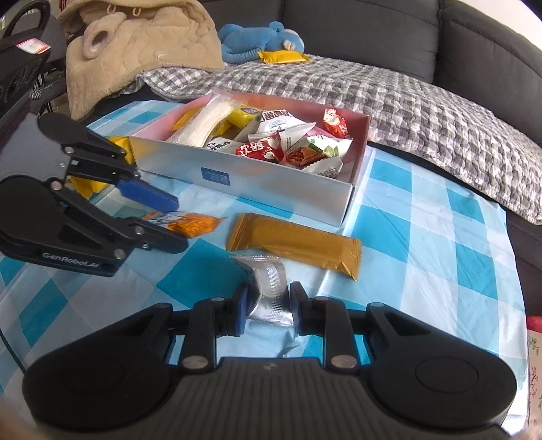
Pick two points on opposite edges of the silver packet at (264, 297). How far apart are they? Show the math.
True span ~ 3.9 cm
Endpoints: (257, 255), (268, 322)
Span in the image = sqrt((268 - 257)**2 + (322 - 255)**2) = 68 px
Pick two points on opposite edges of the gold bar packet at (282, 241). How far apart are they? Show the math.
True span ~ 10.5 cm
Endpoints: (233, 230), (360, 259)
Span in the image = sqrt((360 - 233)**2 + (259 - 230)**2) = 130 px
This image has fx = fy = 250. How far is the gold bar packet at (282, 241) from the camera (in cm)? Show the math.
Distance = focal length * true span / span in the image = 250 * 10.5 / 130 = 20.2 cm
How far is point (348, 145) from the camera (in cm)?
23.6
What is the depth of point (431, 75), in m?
0.596
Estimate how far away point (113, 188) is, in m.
0.257
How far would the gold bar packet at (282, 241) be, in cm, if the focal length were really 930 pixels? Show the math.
Distance = focal length * true span / span in the image = 930 * 10.5 / 130 = 75.1 cm
